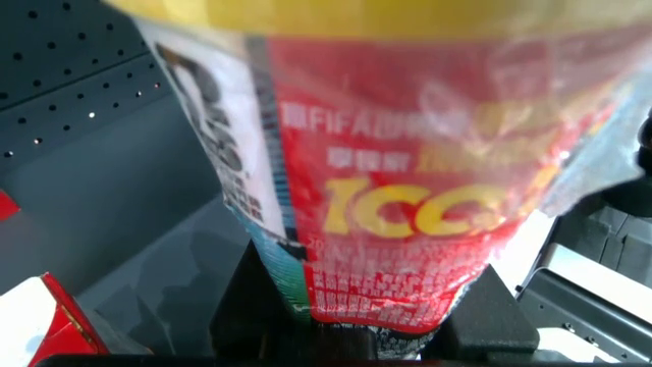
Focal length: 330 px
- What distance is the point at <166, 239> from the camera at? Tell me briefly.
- Along the camera's viewing axis, the point at <166, 239> is 297 mm out.
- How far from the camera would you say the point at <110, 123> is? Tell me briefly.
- The point at <110, 123> lies at roughly 351 mm from the camera.
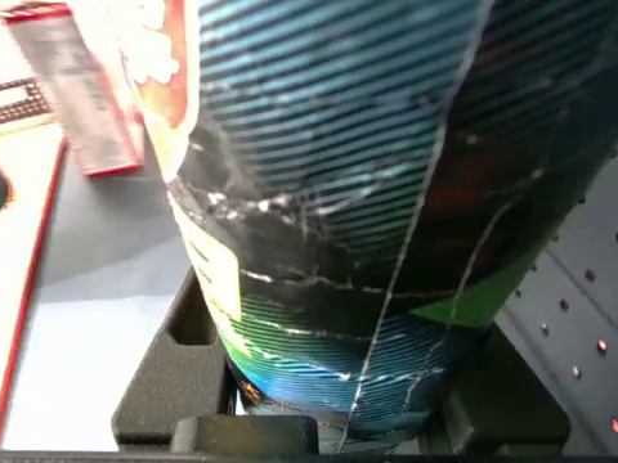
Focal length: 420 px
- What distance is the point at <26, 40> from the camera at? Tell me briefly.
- Along the camera's viewing axis, the point at <26, 40> is 273 mm out.
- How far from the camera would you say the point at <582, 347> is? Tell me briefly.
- The point at <582, 347> lies at roughly 206 mm from the camera.
